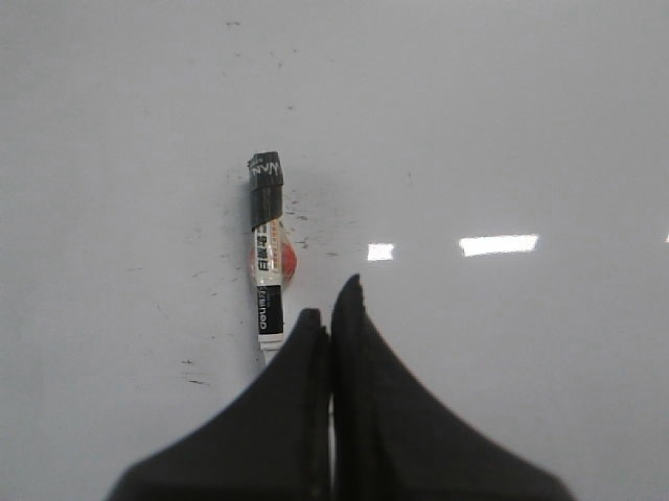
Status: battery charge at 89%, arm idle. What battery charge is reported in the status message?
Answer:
89%
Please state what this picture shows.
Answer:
The picture shows a black and white marker lying against a pale, smooth surface, with part of a red, rounded object visible behind it and a dark gripper in the foreground.
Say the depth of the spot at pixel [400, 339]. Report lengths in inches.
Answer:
12.7 in.
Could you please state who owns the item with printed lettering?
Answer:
The owner cannot be determined from the photo.
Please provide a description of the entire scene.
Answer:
A pale grey surface with a few small dark marks and bright reflections fills the view. A black and white marker with printed lettering is on the left, partly covering a red, rounded object. A dark, pointed gripper extends upward from the bottom edge.
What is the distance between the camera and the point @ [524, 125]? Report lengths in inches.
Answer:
13.4 in.
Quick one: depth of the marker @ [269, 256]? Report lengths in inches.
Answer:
11.8 in.
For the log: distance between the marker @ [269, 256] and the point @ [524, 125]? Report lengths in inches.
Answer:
7.4 in.
